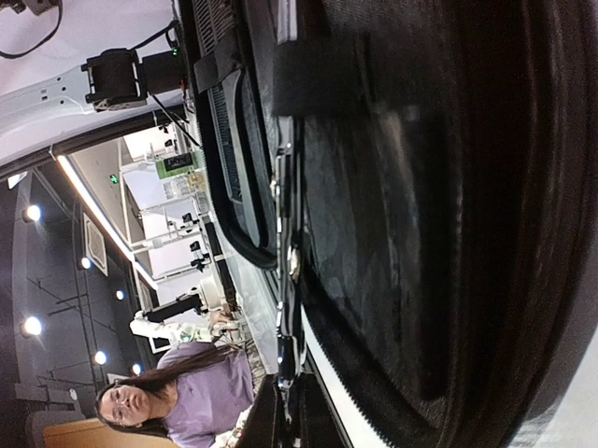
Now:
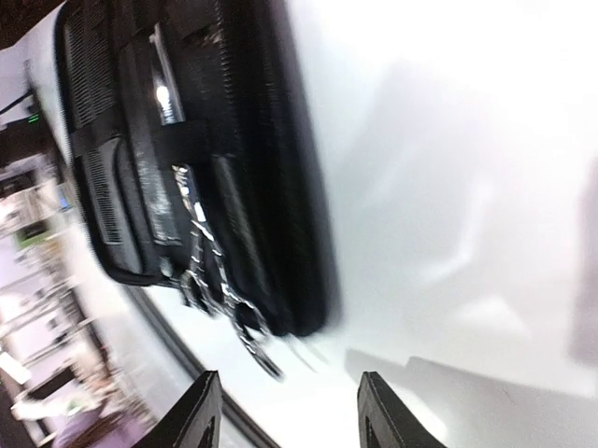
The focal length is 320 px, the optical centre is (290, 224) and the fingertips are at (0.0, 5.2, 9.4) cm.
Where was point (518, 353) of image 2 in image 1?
out of view
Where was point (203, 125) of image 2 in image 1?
[358, 49]
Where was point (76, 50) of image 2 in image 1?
out of view
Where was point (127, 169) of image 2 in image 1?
[251, 113]
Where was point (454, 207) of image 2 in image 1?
out of view
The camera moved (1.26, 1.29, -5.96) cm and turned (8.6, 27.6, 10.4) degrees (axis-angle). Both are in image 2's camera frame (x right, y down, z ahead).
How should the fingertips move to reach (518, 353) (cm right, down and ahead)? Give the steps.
In image 1: out of view, so can't triangulate
Estimated depth ~ 7.6 cm
Right of the camera ~ 7.1 cm
Down from the camera ~ 4.0 cm
From the fingertips = (right, down, depth) - fingertips = (7.1, 4.0, 7.6) - (0.0, 5.2, 9.4) = (7.1, -1.2, -1.8) cm
Would closing now pinch that exact spot? no
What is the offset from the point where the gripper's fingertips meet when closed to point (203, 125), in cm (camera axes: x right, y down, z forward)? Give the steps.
In image 1: (358, 49)
Lens distortion: too large to triangulate
Estimated depth ~ 11.2 cm
Right of the camera ~ -3.2 cm
Down from the camera ~ -3.7 cm
From the fingertips = (right, down, depth) - fingertips = (-3.2, -3.7, 11.2) - (0.0, 5.2, 9.4) = (-3.2, -8.9, 1.8) cm
Would closing now pinch that exact spot? no
